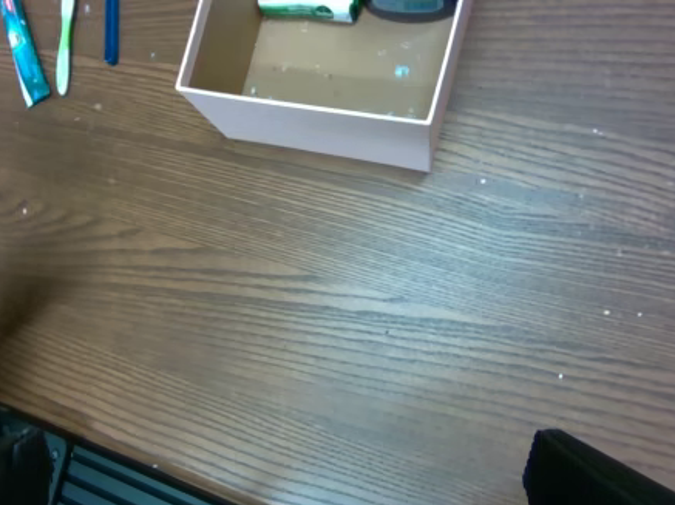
Operator: Give the along-axis distance from the fingertip plane to the container at x=309, y=85.
a) 204mm b) 52mm c) 405mm d) 103mm
Robot: c
Operator: Check the wrist cam and decide if the hand goes up or down to aim at the container at x=309, y=85.
a) down b) up
Robot: b
Operator: Before grasping the container at x=309, y=85, does the gripper need to go left?
a) Yes b) No
Robot: b
